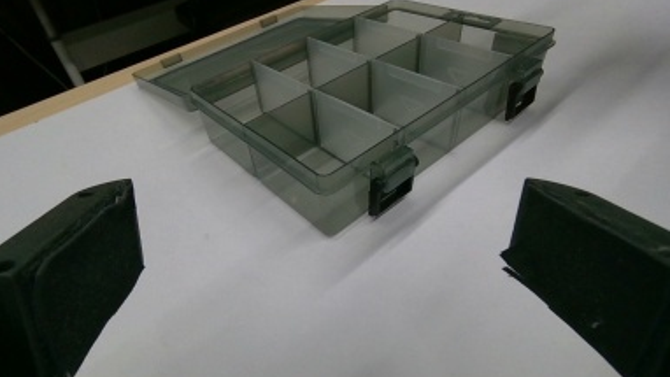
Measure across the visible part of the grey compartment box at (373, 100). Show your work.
Actual size ~ 21.1 cm
Edge pixels: (230, 155), (553, 33)
Apparent size = sqrt((553 - 230)**2 + (155 - 33)**2) = 345 px
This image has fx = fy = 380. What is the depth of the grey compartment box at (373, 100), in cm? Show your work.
Distance = focal length * actual size / apparent size = 380 * 21.1 / 345 = 23.2 cm
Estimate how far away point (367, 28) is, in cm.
29.0
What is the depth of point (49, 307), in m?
0.061
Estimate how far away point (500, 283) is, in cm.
16.0
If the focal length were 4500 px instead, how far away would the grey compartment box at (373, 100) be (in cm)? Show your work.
Distance = focal length * actual size / apparent size = 4500 * 21.1 / 345 = 275.2 cm
